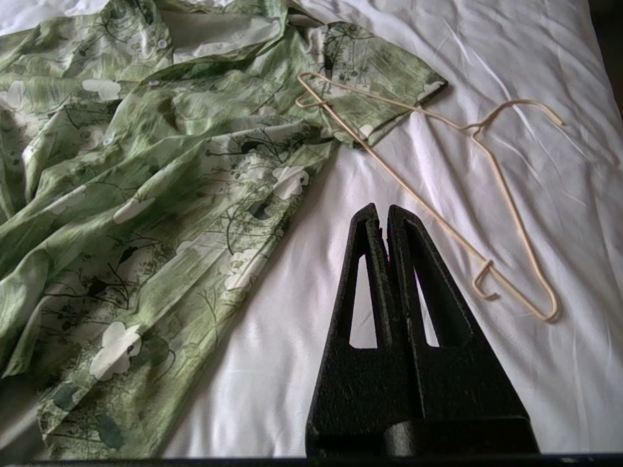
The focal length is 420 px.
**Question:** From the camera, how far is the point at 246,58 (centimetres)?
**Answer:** 55.8 cm

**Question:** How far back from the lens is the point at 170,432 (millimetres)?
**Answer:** 320 mm

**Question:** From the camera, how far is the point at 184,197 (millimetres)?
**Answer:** 441 mm

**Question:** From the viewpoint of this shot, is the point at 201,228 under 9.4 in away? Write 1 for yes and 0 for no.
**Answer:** 0

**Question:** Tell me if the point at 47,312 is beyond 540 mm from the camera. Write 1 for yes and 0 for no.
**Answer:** 0

